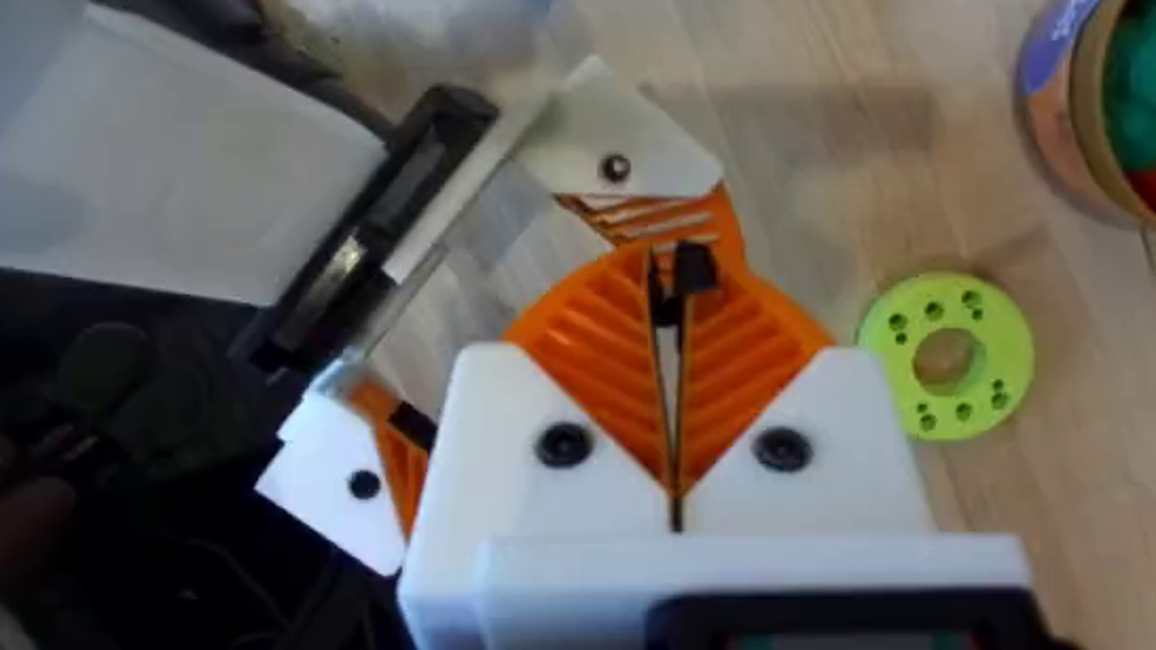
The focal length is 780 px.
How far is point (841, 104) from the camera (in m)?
0.404
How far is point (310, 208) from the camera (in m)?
0.200
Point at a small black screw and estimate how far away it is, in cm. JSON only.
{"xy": [566, 439], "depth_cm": 12.2}
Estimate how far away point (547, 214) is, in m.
0.415
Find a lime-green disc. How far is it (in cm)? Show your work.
Location: (936, 301)
Endpoints: (913, 278), (993, 427)
Apparent size = √((993 − 913)² + (427 − 278)²) = 169 px
Actual size ≈ 8.8 cm
Depth = focal length × actual size ÷ apparent size = 780 × 8.8 ÷ 169 = 40.6 cm
